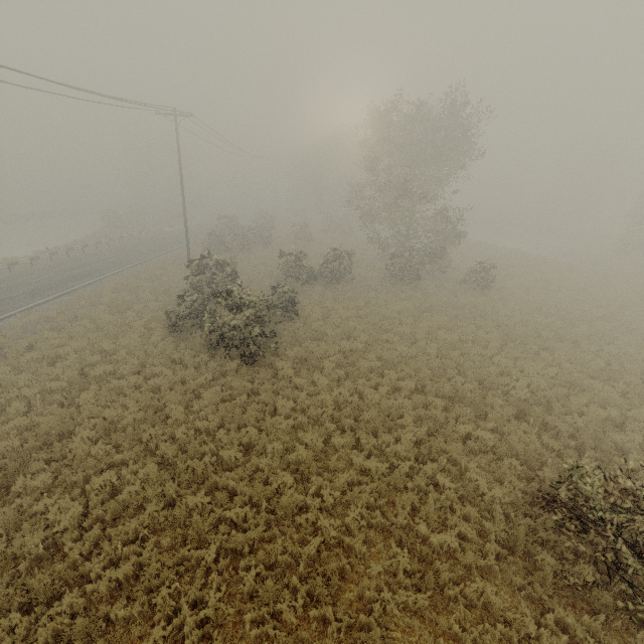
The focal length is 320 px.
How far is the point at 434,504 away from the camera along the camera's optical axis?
7840 millimetres

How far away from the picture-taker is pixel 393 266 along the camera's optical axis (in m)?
24.9

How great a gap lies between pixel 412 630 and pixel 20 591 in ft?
24.8

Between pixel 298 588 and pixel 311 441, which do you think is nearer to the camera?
pixel 298 588

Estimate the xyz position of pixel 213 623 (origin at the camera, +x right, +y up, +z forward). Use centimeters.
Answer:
(-200, -558, 596)

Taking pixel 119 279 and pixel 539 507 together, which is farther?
pixel 119 279

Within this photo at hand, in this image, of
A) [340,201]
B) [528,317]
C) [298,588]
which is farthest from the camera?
[340,201]

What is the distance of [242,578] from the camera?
6551 mm

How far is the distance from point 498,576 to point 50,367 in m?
16.3

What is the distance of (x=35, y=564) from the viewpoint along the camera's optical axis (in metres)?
6.75

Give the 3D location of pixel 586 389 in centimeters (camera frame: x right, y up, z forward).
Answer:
(1060, -273, 1292)

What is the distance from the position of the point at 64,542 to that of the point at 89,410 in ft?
15.2

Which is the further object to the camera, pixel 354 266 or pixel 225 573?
pixel 354 266

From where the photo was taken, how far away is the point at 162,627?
556cm

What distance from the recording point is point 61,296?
69.4 ft

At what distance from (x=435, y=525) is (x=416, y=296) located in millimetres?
17022

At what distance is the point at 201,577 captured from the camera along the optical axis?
660 centimetres

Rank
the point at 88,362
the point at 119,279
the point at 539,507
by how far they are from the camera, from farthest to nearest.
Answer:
1. the point at 119,279
2. the point at 88,362
3. the point at 539,507

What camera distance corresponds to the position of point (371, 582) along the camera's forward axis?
639 centimetres
